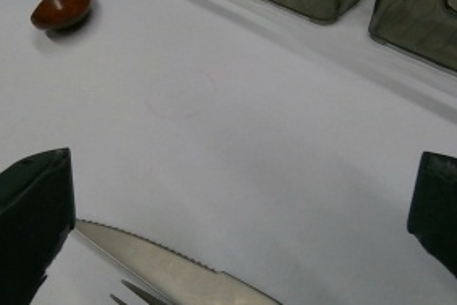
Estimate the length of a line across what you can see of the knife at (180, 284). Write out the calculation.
True size: about 1.7 cm
Endpoints: (172, 304), (191, 260)
Size in pixels = sqrt((191 - 172)^2 + (304 - 260)^2) = 48 px
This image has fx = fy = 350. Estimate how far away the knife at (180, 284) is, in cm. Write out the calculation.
Depth = focal length * true size / size in pixels = 350 * 1.7 / 48 = 12.4 cm
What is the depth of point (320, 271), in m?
0.129
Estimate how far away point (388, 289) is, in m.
0.122
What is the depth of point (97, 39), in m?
0.240
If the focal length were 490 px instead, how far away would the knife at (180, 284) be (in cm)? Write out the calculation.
Depth = focal length * true size / size in pixels = 490 * 1.7 / 48 = 17.4 cm
